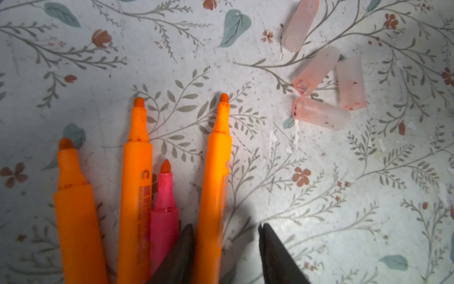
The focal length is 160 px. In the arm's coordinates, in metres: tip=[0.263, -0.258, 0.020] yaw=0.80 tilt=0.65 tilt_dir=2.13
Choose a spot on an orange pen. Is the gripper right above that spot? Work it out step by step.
Orange pen: pixel (208, 243)
Going straight down, the gripper lands at: (225, 228)
Error right in the picture ≈ -0.011 m
Error up in the picture ≈ -0.001 m
Picture right, in the arm's axes = (cos(yaw), sin(yaw)) = (cos(0.80), sin(0.80)) = (0.697, 0.717)
Picture up, in the arm's axes = (-sin(yaw), cos(yaw)) = (-0.717, 0.697)
Move = error right × picture right + error up × picture up = -0.011 × (0.697, 0.717) + (-0.001) × (-0.717, 0.697) = (-0.007, -0.009) m
New position = tip + move = (0.263, -0.258) + (-0.007, -0.009) = (0.256, -0.267) m
Length of the move = √((-0.007)² + (-0.009)²) = 0.011 m
Lined up (within 0.02 m)? 0.011 < 0.02, so yes
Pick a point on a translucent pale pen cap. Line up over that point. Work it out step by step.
Translucent pale pen cap: pixel (295, 33)
Going straight down, the gripper lands at: (225, 228)
Error right in the picture ≈ 0.051 m
Error up in the picture ≈ 0.127 m
Picture right, in the arm's axes = (cos(yaw), sin(yaw)) = (cos(0.80), sin(0.80)) = (0.697, 0.717)
Picture up, in the arm's axes = (-sin(yaw), cos(yaw)) = (-0.717, 0.697)
Move = error right × picture right + error up × picture up = 0.051 × (0.697, 0.717) + 0.127 × (-0.717, 0.697) = (-0.056, 0.125) m
New position = tip + move = (0.263, -0.258) + (-0.056, 0.125) = (0.207, -0.133) m
Length of the move = √((-0.056)² + 0.125²) = 0.137 m
Lined up before moving (within 0.02 m)? 0.137 ≥ 0.02, so no
